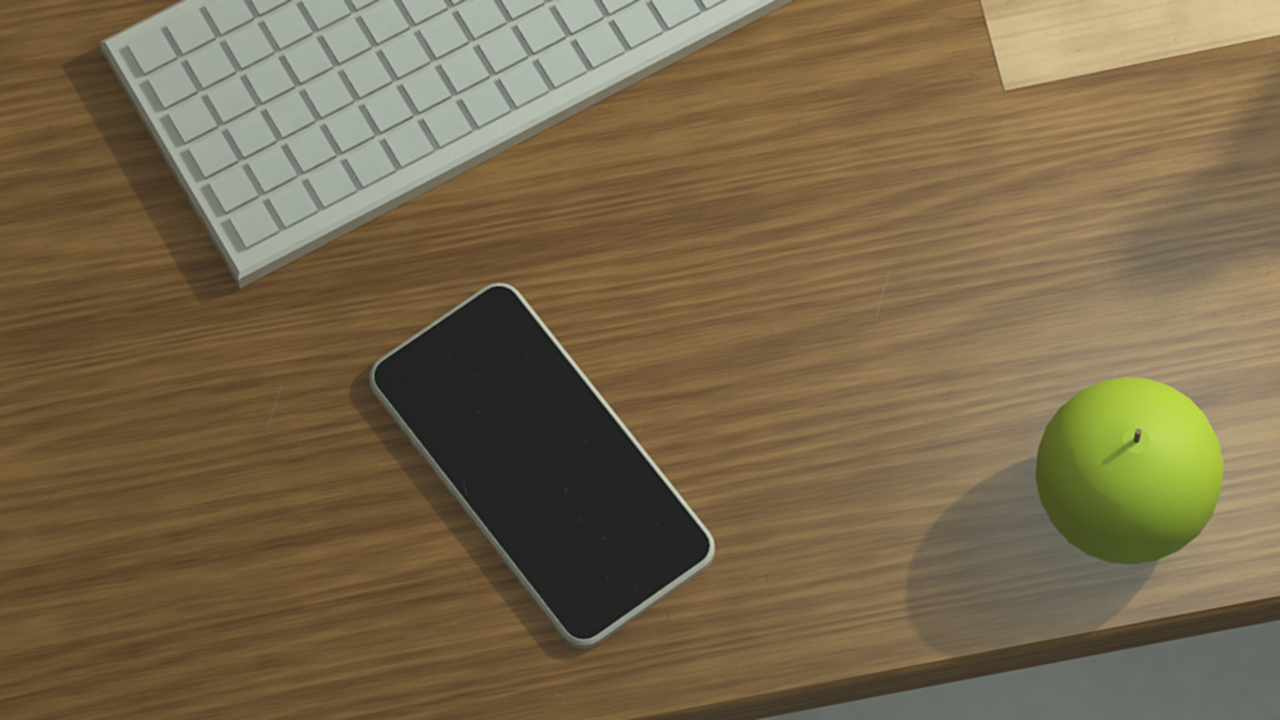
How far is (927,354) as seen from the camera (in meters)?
2.113

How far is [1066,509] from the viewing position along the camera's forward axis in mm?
2033

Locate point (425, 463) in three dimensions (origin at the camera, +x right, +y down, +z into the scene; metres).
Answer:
(-0.091, 0.044, 2.097)

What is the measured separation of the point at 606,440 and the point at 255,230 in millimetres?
178

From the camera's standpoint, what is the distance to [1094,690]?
2.687m

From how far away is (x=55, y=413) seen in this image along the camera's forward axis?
2108 mm

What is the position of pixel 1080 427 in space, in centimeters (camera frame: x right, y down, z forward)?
(18.1, 2.8, 203.0)

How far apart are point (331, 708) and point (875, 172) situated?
336 millimetres

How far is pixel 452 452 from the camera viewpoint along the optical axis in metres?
2.090

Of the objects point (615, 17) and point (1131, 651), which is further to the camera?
point (1131, 651)

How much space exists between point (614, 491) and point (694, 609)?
0.061 m

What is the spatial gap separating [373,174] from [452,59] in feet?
0.210

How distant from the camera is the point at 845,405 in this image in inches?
82.88

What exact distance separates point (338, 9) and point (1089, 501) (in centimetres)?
40.4

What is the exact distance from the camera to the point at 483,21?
2.156 m

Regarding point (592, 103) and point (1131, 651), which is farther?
point (1131, 651)

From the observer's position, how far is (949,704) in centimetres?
268.5

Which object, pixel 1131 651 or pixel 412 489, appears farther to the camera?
pixel 1131 651

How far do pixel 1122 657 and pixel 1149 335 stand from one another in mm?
606

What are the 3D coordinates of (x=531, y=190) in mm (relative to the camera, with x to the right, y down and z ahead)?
(-47, -74, 2144)

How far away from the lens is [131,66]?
2.153m
